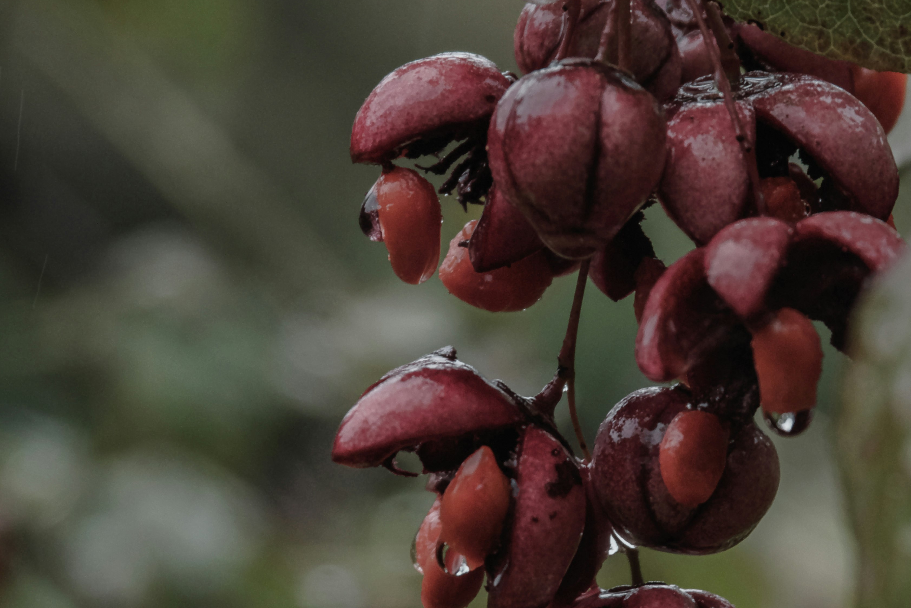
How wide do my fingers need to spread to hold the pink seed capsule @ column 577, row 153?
Maybe 0.010 m.
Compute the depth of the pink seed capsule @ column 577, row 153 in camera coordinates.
Roughly 0.119 m from the viewpoint.
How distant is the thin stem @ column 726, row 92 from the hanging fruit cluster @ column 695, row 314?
Estimated: 0.013 m.
